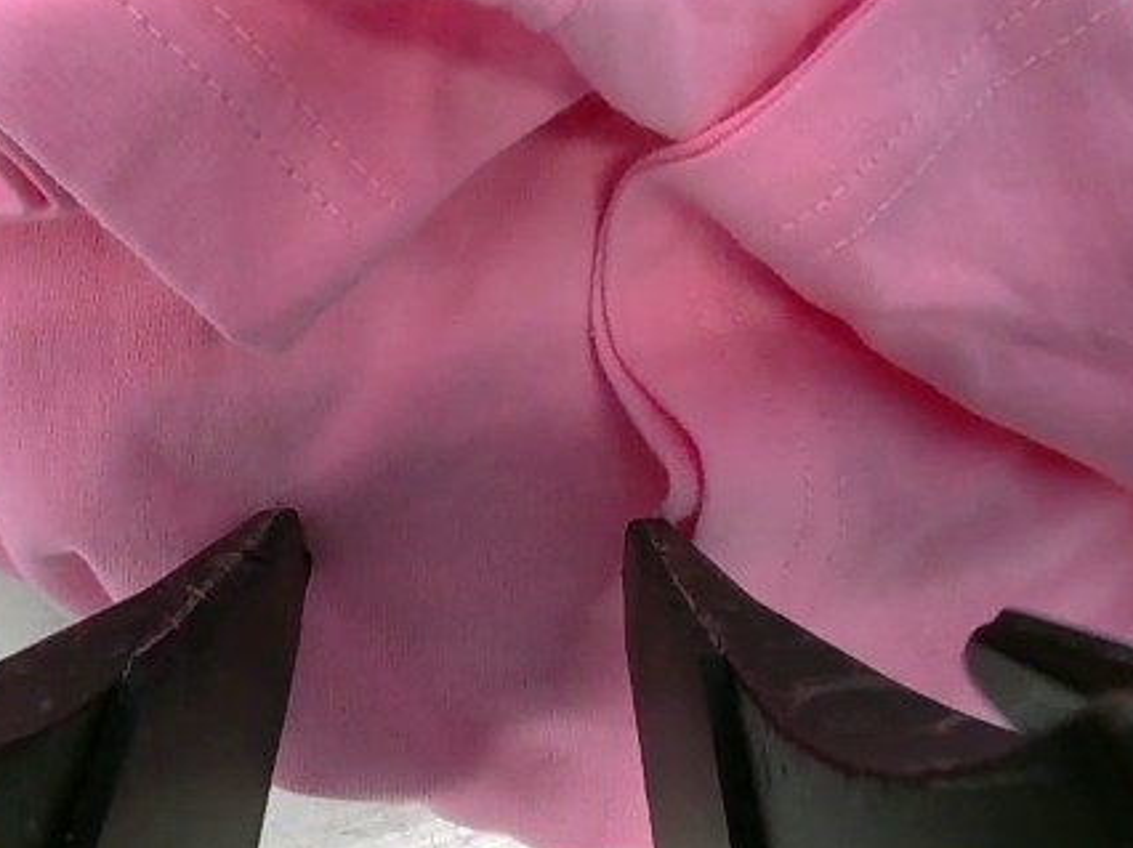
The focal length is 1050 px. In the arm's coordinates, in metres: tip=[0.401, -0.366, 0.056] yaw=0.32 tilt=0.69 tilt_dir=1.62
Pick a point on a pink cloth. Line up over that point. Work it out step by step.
Pink cloth: pixel (831, 171)
Where the gripper would land: (456, 535)
Offset right in the picture ~ 0.043 m
Offset up in the picture ~ 0.051 m
Picture right, in the arm's axes = (cos(yaw), sin(yaw)) = (cos(0.32), sin(0.32)) = (0.949, 0.315)
Picture up, in the arm's axes = (-sin(yaw), cos(yaw)) = (-0.315, 0.949)
Move = offset right * picture right + offset up * picture up = 0.043 * (0.949, 0.315) + 0.051 * (-0.315, 0.949) = (0.025, 0.062) m
Target = tip + move = (0.401, -0.366) + (0.025, 0.062) = (0.426, -0.304) m
Distance to move = sqrt(0.025**2 + 0.062**2) = 0.067 m
Lined up before the move (within 0.02 m)? 0.067 >= 0.02, so no
